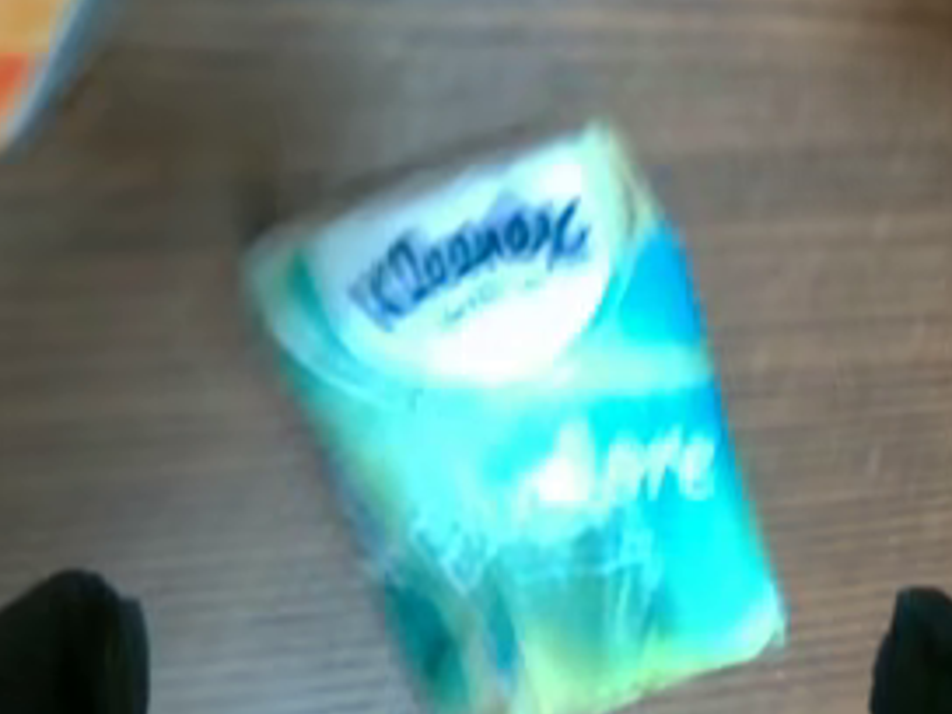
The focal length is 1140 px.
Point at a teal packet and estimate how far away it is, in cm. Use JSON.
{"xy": [477, 306], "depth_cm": 13.7}
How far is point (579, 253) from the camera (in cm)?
14.1
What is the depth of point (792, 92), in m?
0.175
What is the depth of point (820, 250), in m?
0.179
